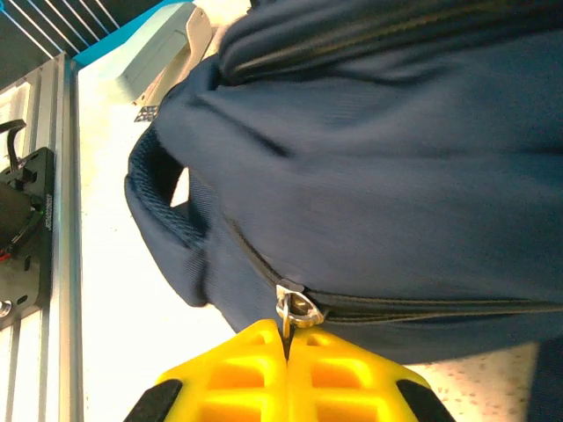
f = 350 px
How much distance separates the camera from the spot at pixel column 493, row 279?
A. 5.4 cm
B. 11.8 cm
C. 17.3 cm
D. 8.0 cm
D

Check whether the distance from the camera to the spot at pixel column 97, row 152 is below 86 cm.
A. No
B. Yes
B

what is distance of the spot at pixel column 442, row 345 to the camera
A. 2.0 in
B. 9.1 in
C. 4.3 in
C

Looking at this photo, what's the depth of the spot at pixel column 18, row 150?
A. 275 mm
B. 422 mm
B

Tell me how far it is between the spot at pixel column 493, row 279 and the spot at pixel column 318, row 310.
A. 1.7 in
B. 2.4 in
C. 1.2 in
A

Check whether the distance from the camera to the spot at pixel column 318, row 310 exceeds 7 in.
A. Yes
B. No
B

